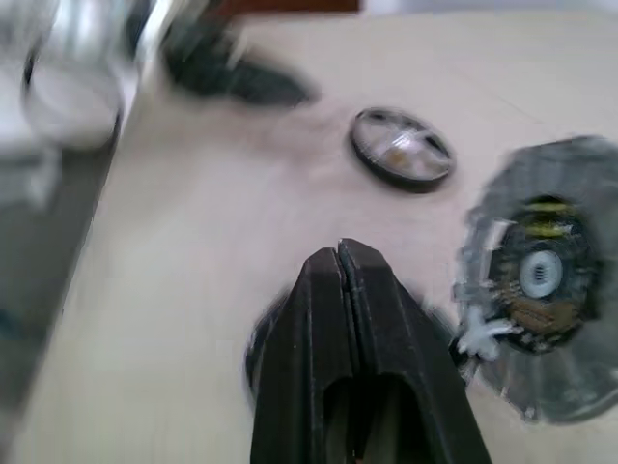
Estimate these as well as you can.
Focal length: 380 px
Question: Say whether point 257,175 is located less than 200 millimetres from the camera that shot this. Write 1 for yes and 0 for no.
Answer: 0

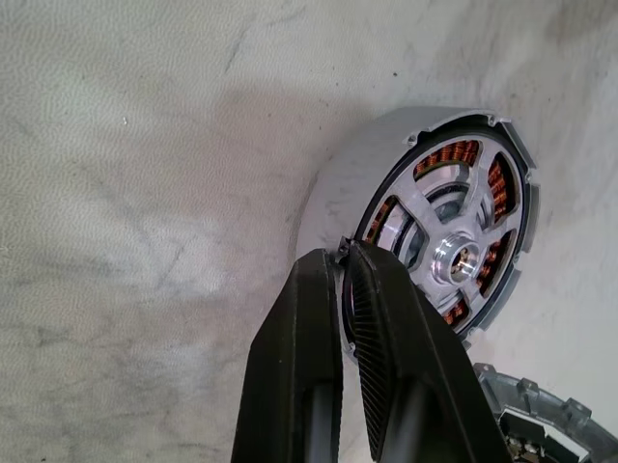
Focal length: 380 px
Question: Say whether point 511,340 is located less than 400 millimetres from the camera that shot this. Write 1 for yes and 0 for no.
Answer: 1

